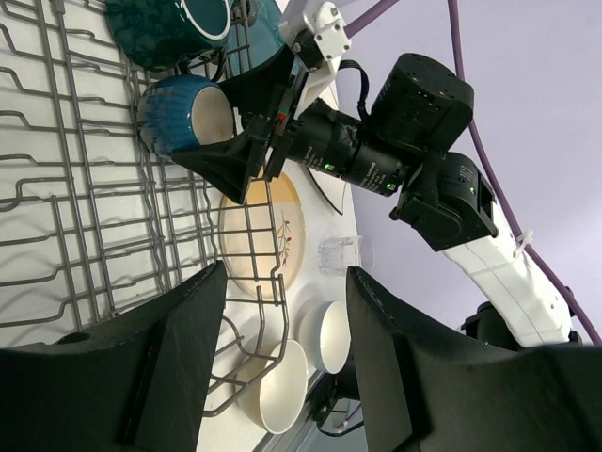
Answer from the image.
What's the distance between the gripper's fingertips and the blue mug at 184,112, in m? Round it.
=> approx 0.24 metres
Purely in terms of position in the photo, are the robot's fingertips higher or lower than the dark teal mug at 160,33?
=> Lower
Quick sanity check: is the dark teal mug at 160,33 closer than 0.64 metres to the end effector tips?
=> Yes
